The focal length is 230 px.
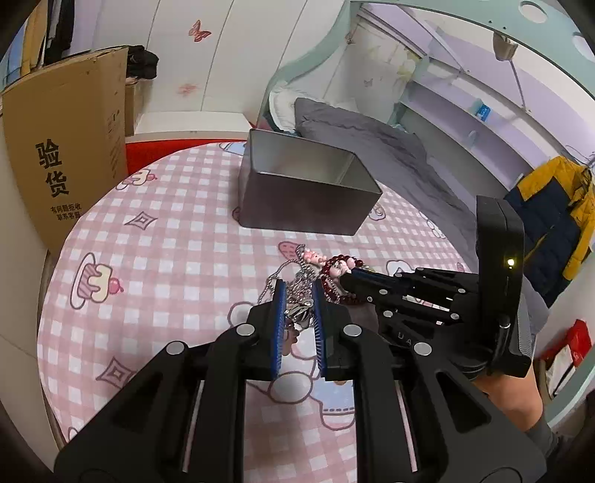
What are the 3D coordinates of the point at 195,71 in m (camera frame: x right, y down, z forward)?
(-0.565, -0.863, 0.945)

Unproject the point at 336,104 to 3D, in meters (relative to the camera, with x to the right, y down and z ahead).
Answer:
(0.271, -0.885, 1.460)

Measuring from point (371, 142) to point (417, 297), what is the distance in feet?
3.960

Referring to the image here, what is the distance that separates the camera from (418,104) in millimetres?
1517

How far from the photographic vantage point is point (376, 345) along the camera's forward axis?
6.8 cm

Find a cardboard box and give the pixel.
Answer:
[67,164]

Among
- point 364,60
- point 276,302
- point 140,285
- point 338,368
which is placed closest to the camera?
point 338,368

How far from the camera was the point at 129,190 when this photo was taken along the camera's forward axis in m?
0.202

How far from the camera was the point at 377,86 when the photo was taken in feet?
4.752

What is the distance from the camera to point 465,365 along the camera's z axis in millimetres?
84

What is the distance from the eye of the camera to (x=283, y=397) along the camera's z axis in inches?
5.03

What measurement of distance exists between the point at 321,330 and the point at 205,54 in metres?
1.369

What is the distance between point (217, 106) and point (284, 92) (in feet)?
1.346

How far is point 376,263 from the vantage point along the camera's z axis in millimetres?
254

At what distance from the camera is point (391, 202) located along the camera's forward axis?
37.9cm

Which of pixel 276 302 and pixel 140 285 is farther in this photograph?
pixel 140 285

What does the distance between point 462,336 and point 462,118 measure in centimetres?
175.8

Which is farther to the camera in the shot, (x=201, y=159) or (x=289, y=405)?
(x=201, y=159)
